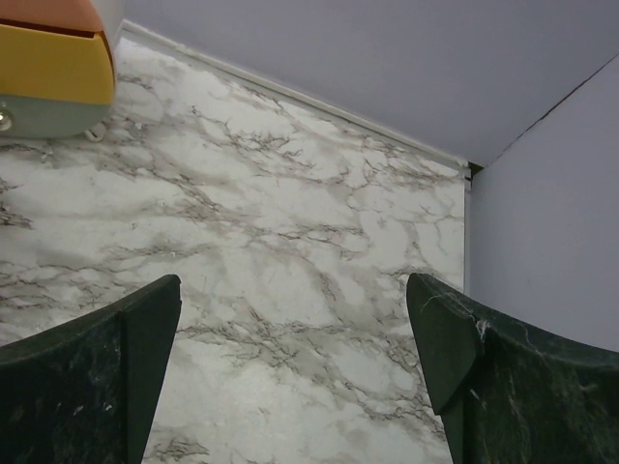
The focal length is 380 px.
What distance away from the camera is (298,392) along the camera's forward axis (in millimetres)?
431

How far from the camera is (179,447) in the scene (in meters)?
0.374

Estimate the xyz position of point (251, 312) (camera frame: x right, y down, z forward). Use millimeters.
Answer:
(-71, 94, 454)

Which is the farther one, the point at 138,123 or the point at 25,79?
the point at 138,123

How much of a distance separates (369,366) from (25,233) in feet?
1.392

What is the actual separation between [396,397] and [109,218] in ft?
1.334

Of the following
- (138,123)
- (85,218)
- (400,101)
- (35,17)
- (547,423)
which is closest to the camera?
(547,423)

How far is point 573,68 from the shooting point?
0.520 meters

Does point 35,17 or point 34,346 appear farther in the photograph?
point 35,17

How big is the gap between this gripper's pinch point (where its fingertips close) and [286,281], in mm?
339

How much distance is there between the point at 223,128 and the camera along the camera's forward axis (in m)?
0.557

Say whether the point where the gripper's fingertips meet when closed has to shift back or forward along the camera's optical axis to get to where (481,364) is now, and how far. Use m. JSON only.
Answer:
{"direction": "back", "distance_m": 0.062}

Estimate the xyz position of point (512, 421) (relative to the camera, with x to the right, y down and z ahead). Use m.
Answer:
(0.040, 0.038, 0.075)

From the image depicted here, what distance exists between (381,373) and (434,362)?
380mm

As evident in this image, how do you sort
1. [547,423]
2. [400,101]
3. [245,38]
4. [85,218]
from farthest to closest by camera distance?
[400,101] → [245,38] → [85,218] → [547,423]

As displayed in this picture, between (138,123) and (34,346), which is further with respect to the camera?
(138,123)

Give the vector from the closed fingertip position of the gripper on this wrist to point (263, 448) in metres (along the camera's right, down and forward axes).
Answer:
(-0.043, 0.207, 0.247)

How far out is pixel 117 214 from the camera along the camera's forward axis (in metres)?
0.455

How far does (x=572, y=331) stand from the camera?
42.3 centimetres

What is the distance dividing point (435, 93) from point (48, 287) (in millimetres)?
584

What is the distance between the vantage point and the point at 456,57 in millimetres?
541

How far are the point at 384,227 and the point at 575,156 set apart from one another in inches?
10.63

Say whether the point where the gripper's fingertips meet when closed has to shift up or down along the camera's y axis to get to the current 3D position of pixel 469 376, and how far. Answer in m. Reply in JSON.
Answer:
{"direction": "down", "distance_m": 0.017}

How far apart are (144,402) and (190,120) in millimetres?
497

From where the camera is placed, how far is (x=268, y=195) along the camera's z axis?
53.0 cm

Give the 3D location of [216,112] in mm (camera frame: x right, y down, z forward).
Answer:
(-142, -180, 565)

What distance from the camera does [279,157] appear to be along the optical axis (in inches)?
22.26
